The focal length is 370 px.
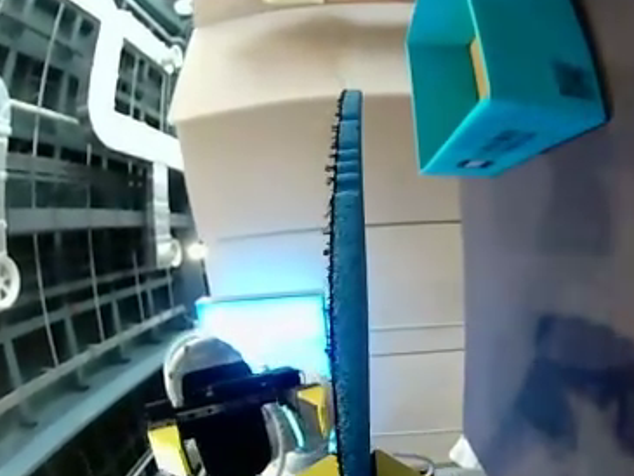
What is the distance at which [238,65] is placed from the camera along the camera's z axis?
1.694 meters

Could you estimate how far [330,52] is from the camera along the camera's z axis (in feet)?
5.417

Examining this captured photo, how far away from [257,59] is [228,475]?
5.989 ft

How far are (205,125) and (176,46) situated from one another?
5.086 meters

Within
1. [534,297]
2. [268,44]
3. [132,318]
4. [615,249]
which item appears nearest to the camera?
[615,249]

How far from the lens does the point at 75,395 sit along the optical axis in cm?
406.4

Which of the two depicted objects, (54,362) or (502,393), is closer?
(502,393)

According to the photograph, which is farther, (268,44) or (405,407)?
(405,407)

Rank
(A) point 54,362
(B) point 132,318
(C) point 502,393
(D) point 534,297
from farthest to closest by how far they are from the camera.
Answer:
(B) point 132,318
(A) point 54,362
(C) point 502,393
(D) point 534,297

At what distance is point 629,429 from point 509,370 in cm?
34.5

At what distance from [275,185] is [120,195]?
4.837 metres

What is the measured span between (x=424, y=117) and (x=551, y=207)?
0.316 m

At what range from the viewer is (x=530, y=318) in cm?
49.1

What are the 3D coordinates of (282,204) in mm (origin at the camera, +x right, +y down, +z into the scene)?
(-179, -177, 1883)

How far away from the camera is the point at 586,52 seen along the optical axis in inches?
11.13

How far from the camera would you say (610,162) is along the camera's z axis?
28.7 centimetres

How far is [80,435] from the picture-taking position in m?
3.782

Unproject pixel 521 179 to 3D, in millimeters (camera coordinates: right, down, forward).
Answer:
(314, -106, 509)

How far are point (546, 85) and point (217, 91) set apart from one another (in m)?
1.636

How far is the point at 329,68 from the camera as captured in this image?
5.300 ft

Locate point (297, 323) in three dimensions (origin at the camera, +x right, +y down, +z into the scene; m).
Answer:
(-0.093, 0.402, 1.690)

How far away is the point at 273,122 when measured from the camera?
1.655 metres
